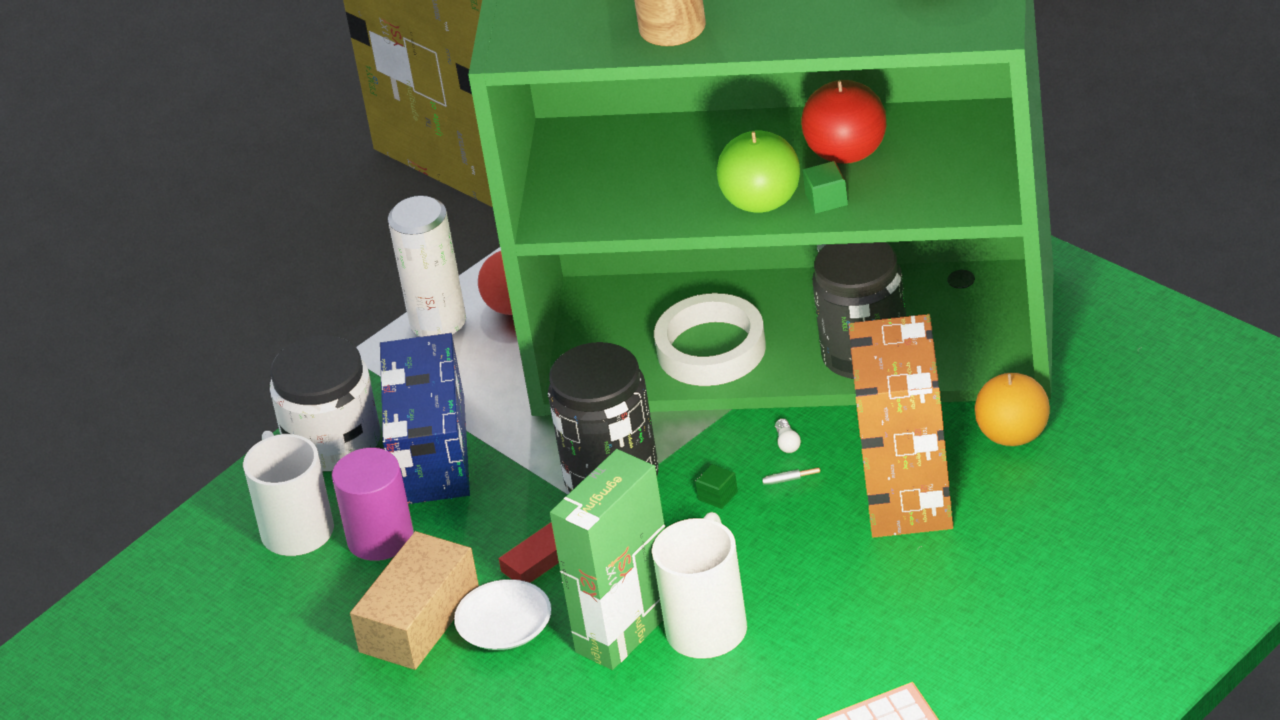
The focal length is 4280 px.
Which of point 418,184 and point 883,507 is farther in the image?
point 418,184

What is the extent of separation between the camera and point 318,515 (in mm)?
3731

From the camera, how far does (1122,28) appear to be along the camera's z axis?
5692 mm

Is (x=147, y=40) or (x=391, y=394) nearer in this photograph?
(x=391, y=394)

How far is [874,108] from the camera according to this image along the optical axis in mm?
3707

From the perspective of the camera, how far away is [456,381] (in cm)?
380.0

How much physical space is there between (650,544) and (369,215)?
2.077 meters

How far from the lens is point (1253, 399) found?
3747 mm

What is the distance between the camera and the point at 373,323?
5.418 metres

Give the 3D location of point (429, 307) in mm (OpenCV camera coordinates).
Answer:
(-193, -48, 3910)

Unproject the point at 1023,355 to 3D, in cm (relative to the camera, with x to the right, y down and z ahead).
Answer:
(34.1, -0.4, 380.7)

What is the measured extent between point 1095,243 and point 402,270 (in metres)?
1.671

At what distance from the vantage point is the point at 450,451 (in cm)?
373.8

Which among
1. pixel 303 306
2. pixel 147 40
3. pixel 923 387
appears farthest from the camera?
pixel 147 40

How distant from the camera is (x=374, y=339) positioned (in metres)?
3.952

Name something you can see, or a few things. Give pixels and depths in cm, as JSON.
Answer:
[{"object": "bulb", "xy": [787, 437], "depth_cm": 375.5}, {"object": "box", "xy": [901, 425], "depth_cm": 358.9}]

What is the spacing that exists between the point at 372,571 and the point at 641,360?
332 millimetres

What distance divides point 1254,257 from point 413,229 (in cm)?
174.7
